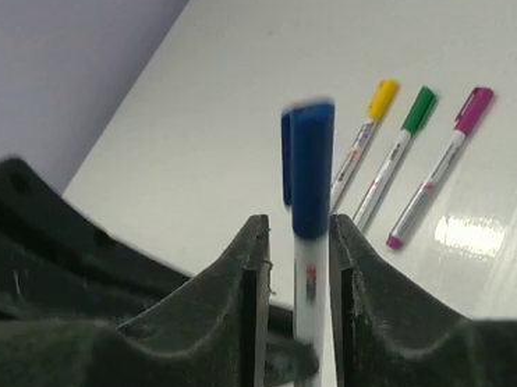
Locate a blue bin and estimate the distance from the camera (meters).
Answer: I can't spot any blue bin.
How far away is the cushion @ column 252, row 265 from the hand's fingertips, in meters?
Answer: This photo doesn't show any cushion.
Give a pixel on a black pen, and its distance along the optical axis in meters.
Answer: I don't see any black pen in this image.
